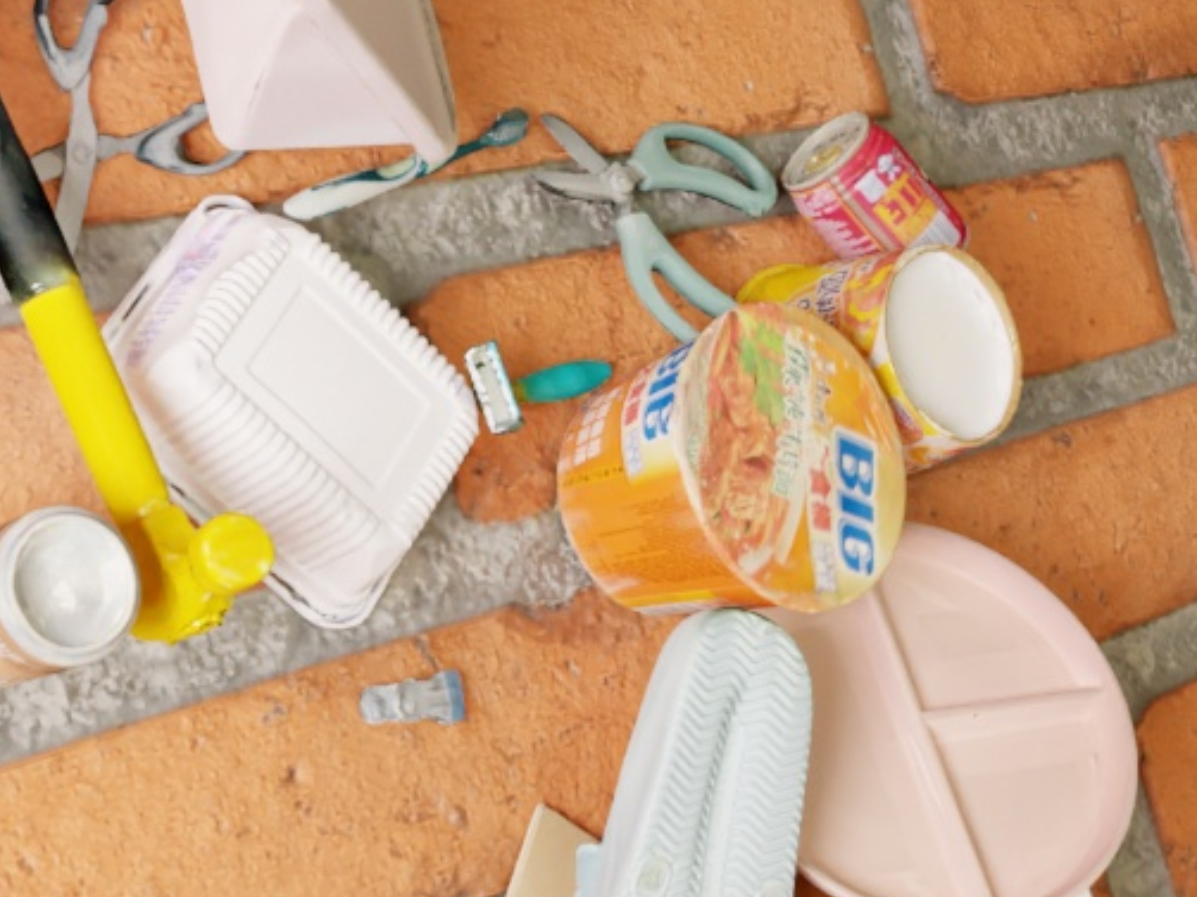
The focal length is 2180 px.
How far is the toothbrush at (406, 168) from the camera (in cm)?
103.3
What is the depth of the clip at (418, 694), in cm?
98.3
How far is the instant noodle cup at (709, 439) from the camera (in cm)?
106.5
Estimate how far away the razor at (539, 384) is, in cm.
105.1
